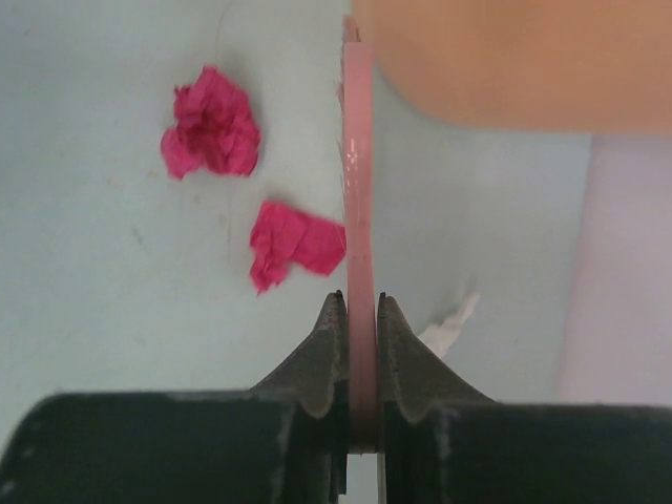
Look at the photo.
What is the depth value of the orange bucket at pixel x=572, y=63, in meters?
0.186

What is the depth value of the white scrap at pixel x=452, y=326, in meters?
0.387

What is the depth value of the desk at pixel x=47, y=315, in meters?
0.240

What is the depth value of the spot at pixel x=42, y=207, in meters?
0.230

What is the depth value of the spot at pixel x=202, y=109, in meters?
0.237

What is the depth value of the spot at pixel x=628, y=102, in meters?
0.186

